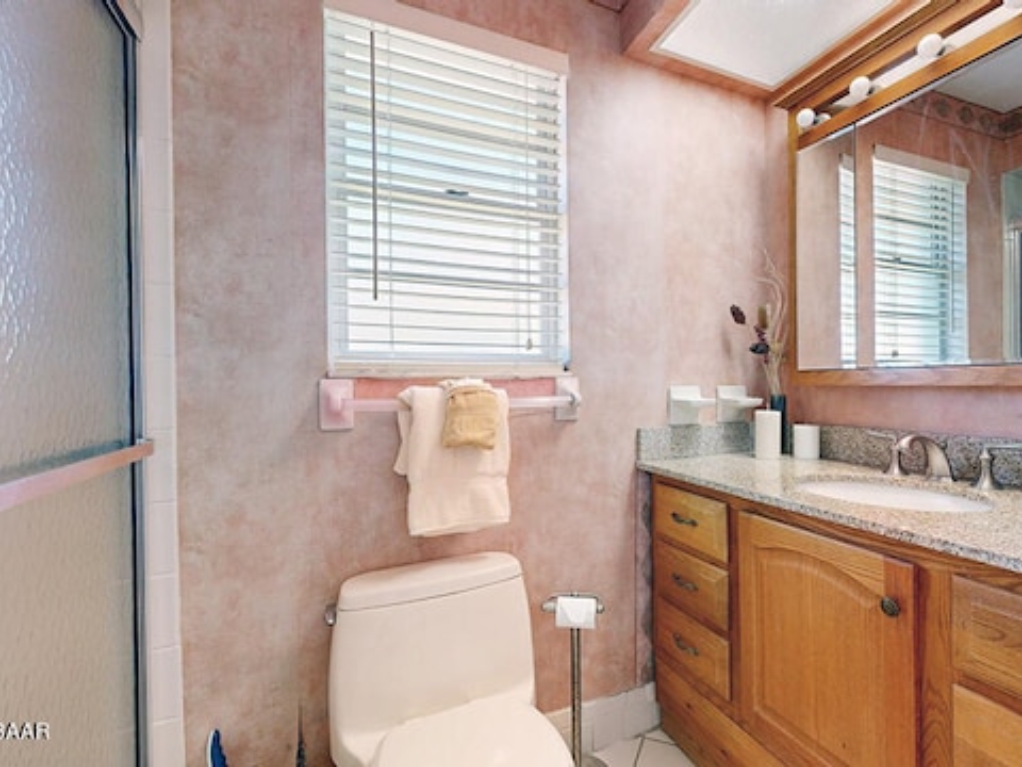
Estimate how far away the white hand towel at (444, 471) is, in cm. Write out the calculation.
Edges: (451, 380), (451, 534)
Actual span ~ 39.2 cm
Apparent span = 534 - 380 = 154 px
Focal length ~ 530 px
Distance = focal length * actual span / apparent span = 530 * 39.2 / 154 = 134.9 cm
